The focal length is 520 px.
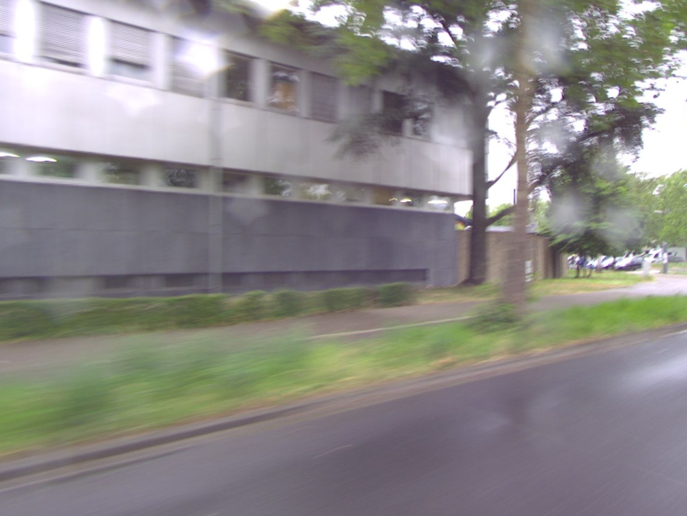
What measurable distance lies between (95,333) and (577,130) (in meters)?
14.1

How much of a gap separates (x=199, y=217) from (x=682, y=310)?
12.7 meters

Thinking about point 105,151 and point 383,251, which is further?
point 383,251

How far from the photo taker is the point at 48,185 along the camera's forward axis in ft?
44.6

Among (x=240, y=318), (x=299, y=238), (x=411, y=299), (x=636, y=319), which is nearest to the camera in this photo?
(x=636, y=319)

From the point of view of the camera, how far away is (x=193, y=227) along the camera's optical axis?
15.5 m

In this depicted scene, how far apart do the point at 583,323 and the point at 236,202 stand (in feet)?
36.1

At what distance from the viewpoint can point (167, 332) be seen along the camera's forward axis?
9.62 meters

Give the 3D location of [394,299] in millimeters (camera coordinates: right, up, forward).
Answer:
(1314, -1026, 13221)

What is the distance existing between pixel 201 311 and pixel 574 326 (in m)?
7.00

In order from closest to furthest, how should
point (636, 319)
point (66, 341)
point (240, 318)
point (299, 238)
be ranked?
point (66, 341) < point (636, 319) < point (240, 318) < point (299, 238)

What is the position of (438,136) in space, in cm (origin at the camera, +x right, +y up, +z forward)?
(381, 470, 2032)

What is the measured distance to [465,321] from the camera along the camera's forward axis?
8300mm

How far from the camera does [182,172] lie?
673 inches

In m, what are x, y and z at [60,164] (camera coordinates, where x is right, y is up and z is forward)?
(-8.05, 2.58, 15.44)

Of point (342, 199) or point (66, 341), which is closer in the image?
point (66, 341)

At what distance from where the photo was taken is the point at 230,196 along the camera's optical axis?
16173mm

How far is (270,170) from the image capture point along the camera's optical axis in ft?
53.6

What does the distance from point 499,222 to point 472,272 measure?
143 feet

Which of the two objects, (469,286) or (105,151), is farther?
(469,286)

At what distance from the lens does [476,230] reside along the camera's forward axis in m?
18.3

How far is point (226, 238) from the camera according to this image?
16108 millimetres

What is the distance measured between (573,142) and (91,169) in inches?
549
